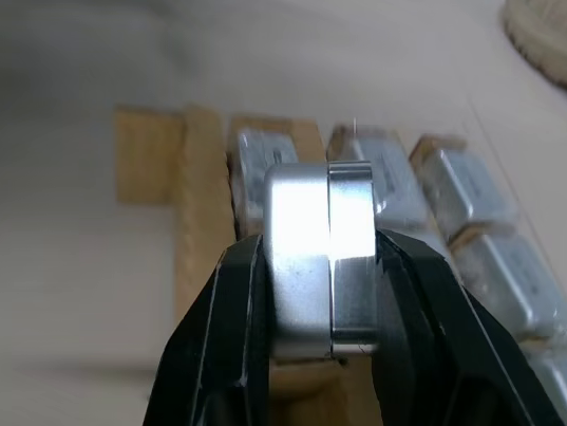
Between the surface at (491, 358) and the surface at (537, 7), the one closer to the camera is the surface at (491, 358).
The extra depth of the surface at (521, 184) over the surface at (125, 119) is 0.123 m.
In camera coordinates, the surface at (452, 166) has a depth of 0.186 m.
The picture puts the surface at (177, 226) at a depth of 0.143 m.
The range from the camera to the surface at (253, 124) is 0.170 m.
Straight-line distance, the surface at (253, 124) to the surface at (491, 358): 0.131 m.
